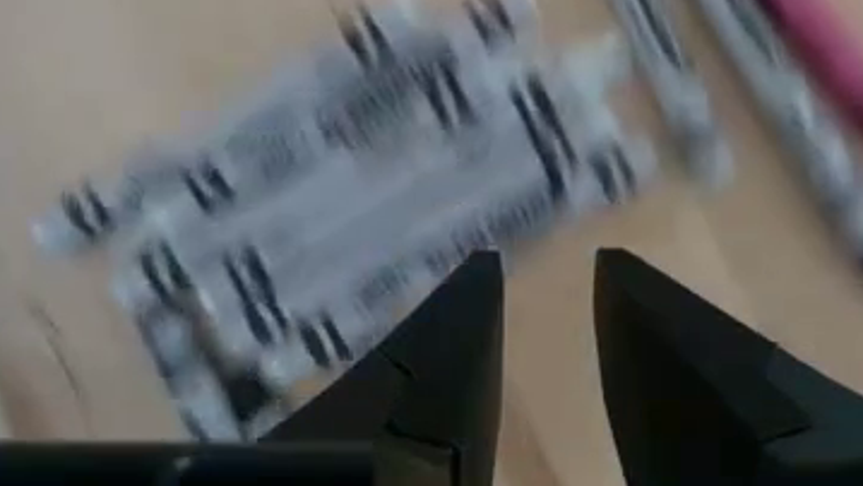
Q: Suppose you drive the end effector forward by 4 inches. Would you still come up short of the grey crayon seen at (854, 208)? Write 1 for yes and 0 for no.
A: 0
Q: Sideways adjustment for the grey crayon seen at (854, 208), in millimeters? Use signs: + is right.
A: +60
